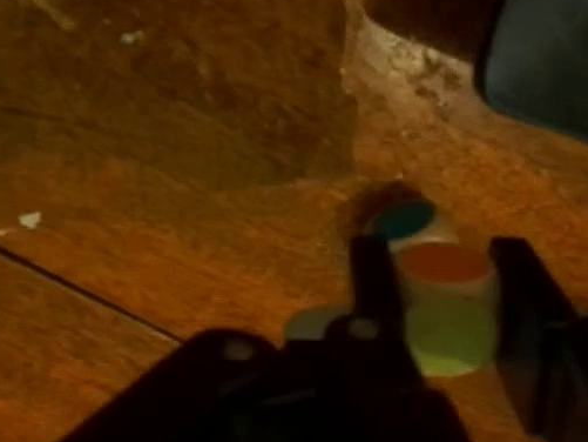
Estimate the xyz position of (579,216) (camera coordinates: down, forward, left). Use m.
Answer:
(-0.001, 0.232, -0.076)

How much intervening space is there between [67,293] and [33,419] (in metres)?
0.040

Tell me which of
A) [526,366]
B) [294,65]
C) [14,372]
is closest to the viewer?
[526,366]

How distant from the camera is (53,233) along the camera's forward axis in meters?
0.203

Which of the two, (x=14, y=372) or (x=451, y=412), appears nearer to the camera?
(x=451, y=412)

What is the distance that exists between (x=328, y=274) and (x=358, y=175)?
0.029 m

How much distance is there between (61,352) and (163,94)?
2.88 inches

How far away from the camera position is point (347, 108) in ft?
0.669

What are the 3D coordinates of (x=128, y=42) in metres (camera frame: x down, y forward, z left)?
(-0.039, 0.187, 0.036)

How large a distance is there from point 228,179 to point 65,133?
39mm

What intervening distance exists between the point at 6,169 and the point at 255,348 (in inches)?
3.96

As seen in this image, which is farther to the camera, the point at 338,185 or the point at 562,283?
the point at 562,283

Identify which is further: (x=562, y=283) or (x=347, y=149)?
(x=562, y=283)

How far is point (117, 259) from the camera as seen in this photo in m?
0.210

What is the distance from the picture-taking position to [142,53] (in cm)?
18.8

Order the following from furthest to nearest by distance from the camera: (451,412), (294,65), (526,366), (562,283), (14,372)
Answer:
1. (562,283)
2. (14,372)
3. (294,65)
4. (526,366)
5. (451,412)

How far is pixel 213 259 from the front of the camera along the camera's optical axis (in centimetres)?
21.5

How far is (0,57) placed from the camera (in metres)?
0.182

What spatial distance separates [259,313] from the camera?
226 mm

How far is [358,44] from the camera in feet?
0.647

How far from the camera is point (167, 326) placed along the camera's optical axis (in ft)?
0.728

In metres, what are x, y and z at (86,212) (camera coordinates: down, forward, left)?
(-0.002, 0.203, 0.049)

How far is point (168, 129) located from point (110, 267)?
0.126 feet
